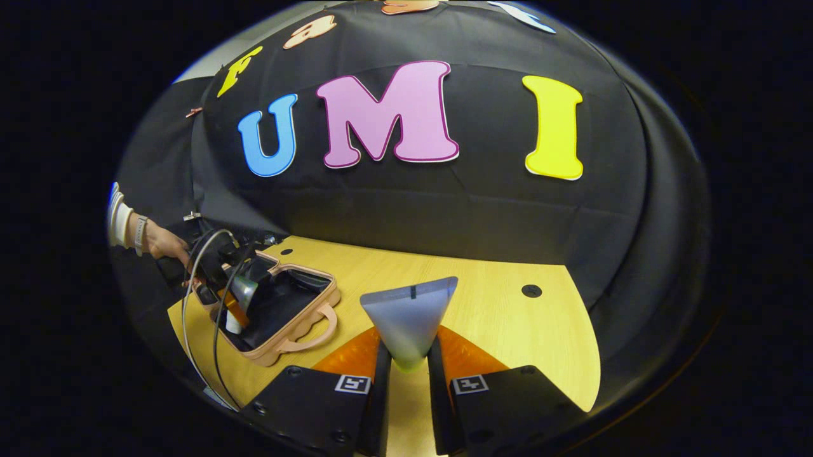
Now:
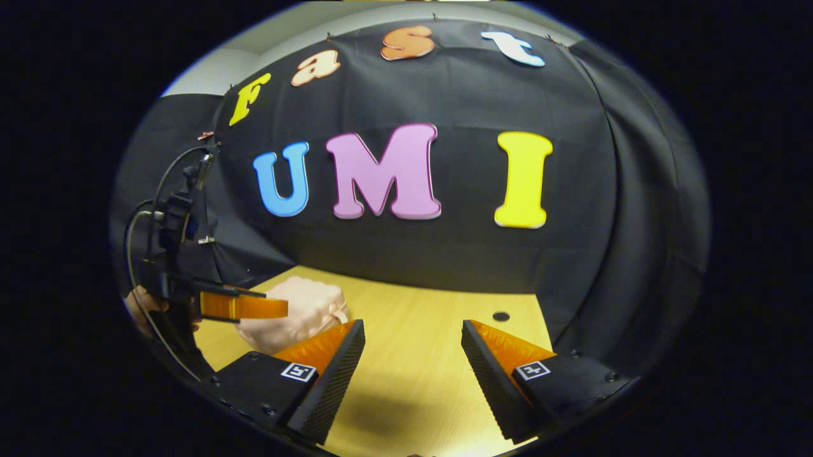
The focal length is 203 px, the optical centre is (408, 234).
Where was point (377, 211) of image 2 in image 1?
[377, 155]
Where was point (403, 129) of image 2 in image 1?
[408, 66]
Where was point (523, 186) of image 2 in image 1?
[556, 132]
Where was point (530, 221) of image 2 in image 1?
[566, 172]
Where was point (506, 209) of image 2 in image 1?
[538, 156]
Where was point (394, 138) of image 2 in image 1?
[398, 75]
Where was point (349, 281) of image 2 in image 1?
[346, 250]
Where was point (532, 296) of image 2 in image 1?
[562, 267]
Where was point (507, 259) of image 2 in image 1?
[537, 220]
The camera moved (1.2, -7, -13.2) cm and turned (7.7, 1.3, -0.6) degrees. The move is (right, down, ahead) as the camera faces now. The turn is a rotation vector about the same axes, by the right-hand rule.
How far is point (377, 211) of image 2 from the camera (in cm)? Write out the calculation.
Same point in image 1: (377, 155)
Lens distortion: too large to triangulate
Depth by eye ≈ 63.5 cm
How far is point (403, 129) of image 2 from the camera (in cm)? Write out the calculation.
Same point in image 1: (408, 66)
Lens distortion: too large to triangulate
Depth by eye ≈ 52.6 cm
